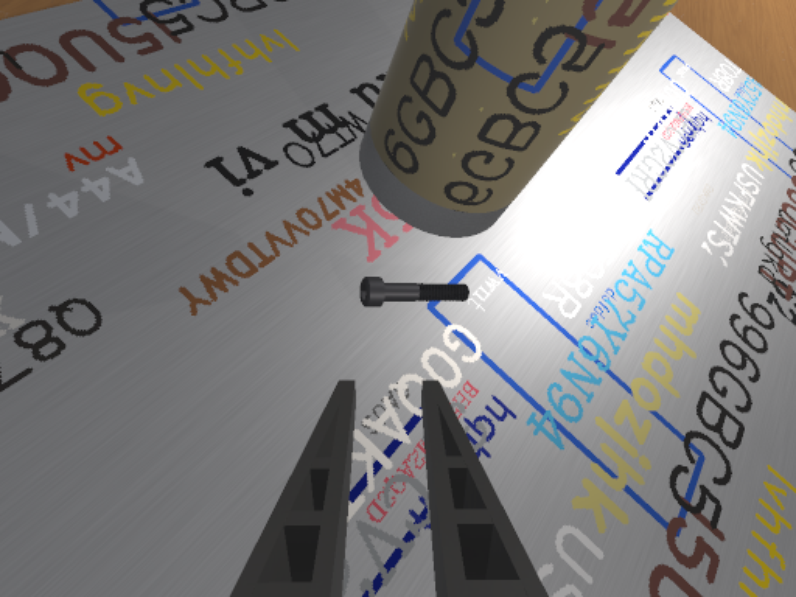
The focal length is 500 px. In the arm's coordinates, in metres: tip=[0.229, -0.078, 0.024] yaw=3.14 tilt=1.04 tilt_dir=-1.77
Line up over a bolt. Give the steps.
Bolt: at (409, 293)
Spot straight below the gripper: (351, 429)
Gap right in the image ≈ 0.015 m
Gap up in the image ≈ 0.042 m
Image right, in the arm's axes = (cos(yaw), sin(yaw)) = (cos(3.14), sin(3.14)) = (-1.000, 0.002)
Image up, in the arm's axes = (-sin(yaw), cos(yaw)) = (-0.002, -1.000)
Move = gap right * image right + gap up * image up = 0.015 * (-1.000, 0.002) + 0.042 * (-0.002, -1.000) = (-0.015, -0.042) m
New position = tip + move = (0.229, -0.078) + (-0.015, -0.042) = (0.214, -0.120) m
Distance to move = sqrt((-0.015)^2 + (-0.042)^2) = 0.045 m
Lined up before moving (within 0.02 m)? 0.045 >= 0.02, so no
